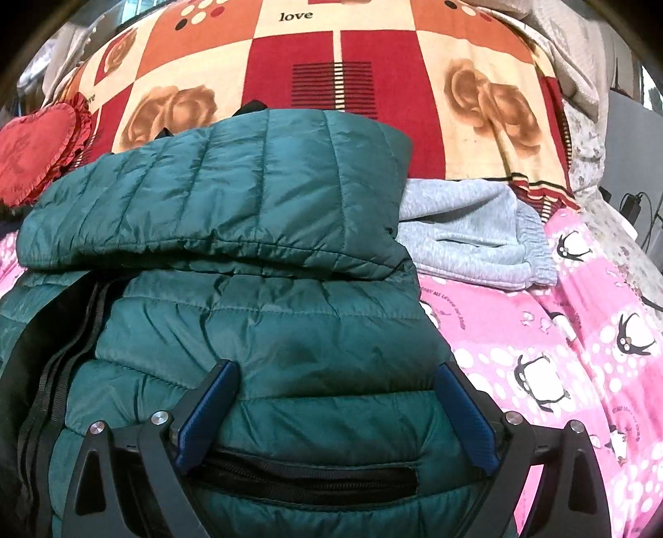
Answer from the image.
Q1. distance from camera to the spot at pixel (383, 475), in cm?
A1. 7.5 centimeters

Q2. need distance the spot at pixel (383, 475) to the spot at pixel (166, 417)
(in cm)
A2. 7.8 centimeters

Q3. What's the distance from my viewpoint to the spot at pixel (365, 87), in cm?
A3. 26.2 centimeters

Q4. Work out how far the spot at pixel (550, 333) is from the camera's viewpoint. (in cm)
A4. 17.1 centimeters

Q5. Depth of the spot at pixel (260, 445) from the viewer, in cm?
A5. 7.9 centimeters

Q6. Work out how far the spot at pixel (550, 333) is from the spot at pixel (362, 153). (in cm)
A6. 23.0 centimeters

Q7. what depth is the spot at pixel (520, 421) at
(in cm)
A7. 6.0 centimeters

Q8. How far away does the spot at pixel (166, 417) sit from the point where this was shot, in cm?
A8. 6.3 centimeters

